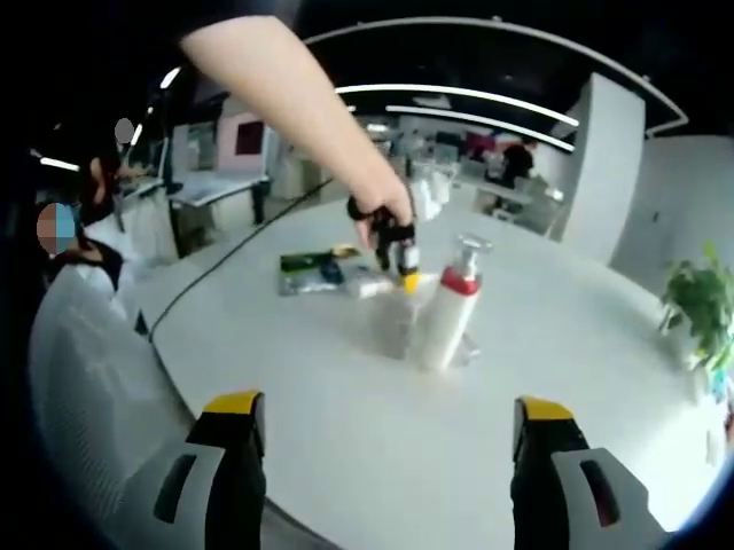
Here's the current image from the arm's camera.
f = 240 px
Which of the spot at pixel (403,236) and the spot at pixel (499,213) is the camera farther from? the spot at pixel (499,213)
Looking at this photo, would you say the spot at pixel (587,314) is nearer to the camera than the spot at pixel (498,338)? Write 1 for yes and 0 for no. 0
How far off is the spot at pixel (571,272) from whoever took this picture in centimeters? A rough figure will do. 62 cm
